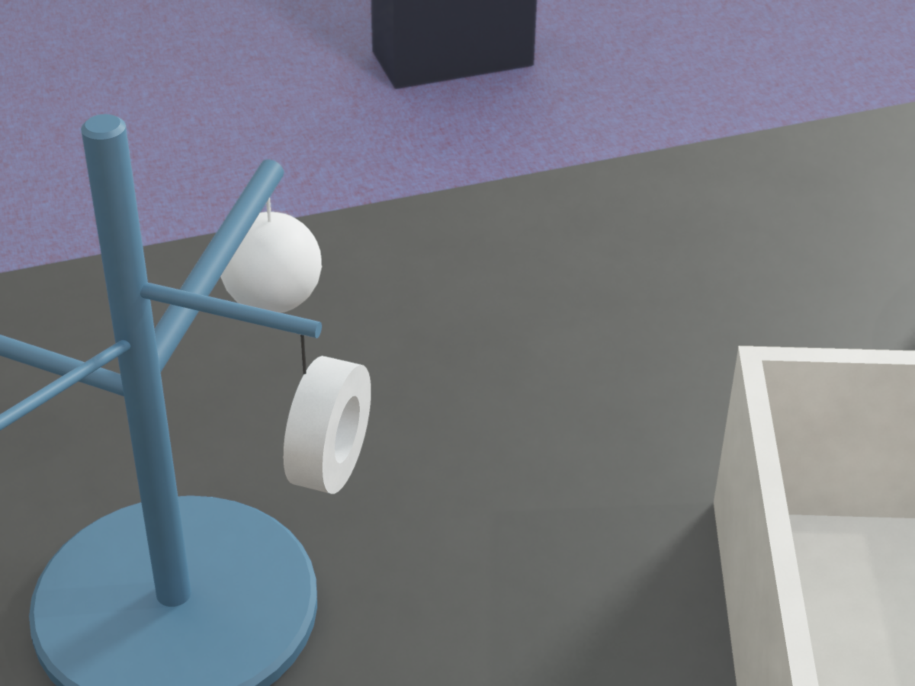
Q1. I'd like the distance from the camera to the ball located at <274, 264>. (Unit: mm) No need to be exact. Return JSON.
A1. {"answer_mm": 877}

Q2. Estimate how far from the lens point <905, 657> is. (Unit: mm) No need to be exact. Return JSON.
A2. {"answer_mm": 862}

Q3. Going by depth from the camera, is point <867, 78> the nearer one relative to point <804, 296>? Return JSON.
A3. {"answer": false}

